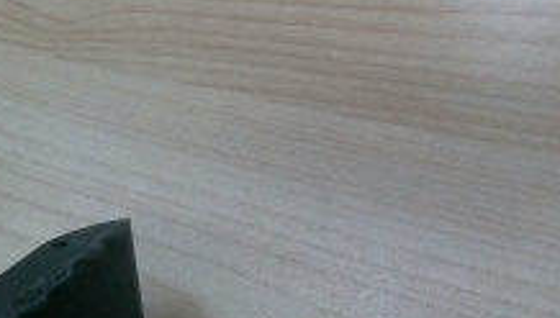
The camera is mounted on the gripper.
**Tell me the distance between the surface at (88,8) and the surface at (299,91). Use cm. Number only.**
6

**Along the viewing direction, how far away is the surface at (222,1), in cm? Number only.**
14

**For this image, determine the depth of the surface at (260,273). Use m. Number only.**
0.10

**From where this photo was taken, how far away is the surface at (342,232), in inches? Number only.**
4

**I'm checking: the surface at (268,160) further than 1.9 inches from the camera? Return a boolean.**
True

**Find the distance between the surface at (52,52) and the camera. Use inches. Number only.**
5

